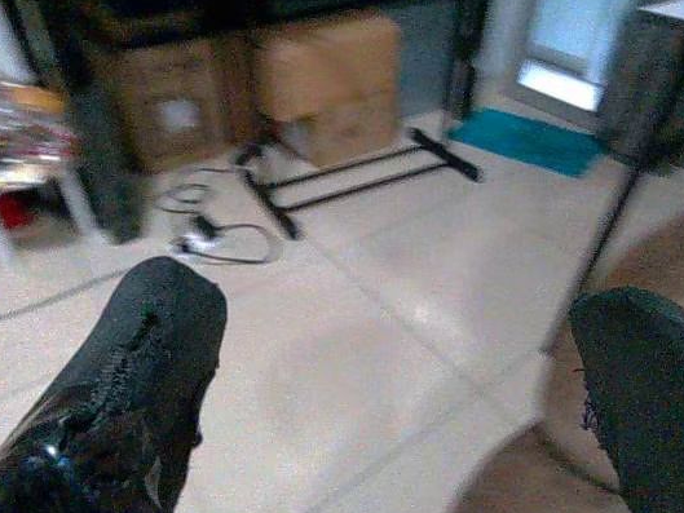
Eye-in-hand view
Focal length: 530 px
[INFO] pixel (74, 75) camera distance (millimetres): 1156
[INFO] estimated depth of pixel (645, 244) (millimetres): 466
[INFO] pixel (290, 255) distance to camera (millimetres): 1353
[INFO] shallower of pixel (269, 491) and pixel (65, 178): pixel (269, 491)
[INFO] pixel (5, 122) z distance from camera (millimetres): 1151
[INFO] pixel (0, 88) z-depth (millimetres): 1225
